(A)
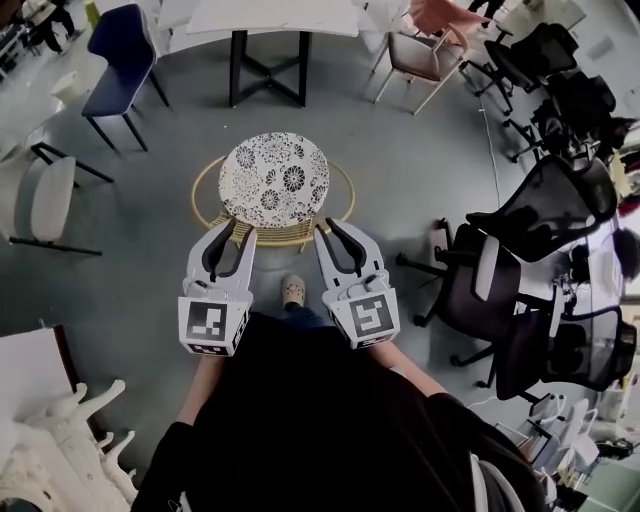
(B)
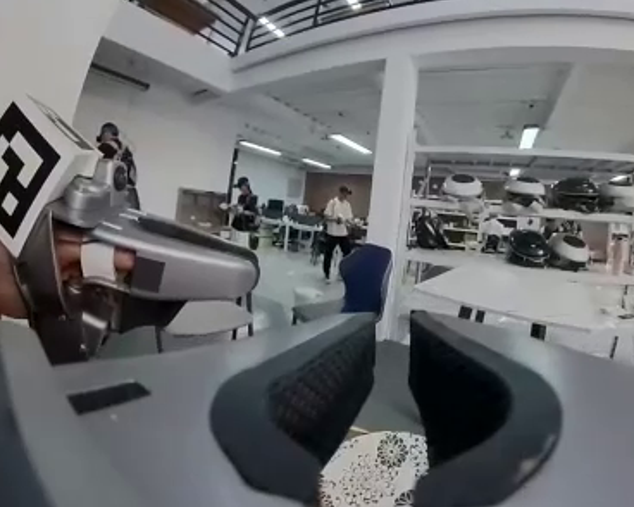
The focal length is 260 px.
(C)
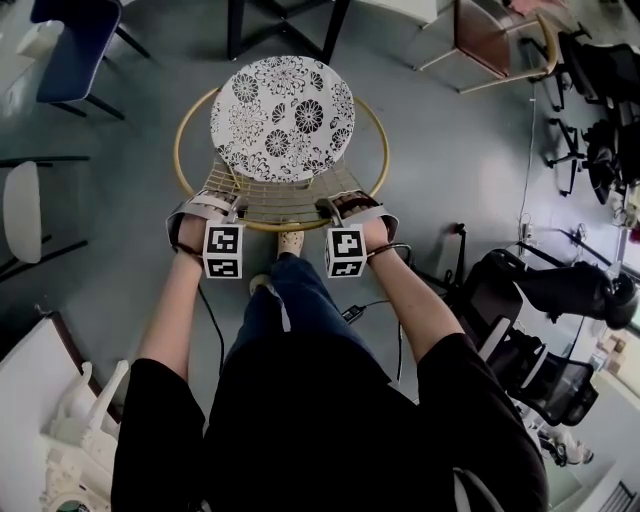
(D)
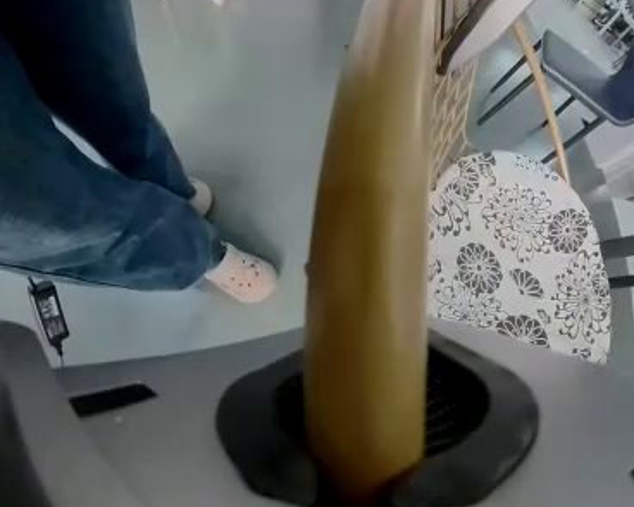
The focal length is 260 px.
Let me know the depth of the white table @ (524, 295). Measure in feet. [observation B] 2.9
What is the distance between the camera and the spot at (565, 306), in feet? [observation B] 2.3
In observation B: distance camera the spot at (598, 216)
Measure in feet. 3.2
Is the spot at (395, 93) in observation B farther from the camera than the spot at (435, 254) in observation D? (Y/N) Y.
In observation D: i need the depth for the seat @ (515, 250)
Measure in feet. 1.0
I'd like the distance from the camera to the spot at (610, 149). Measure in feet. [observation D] 2.5
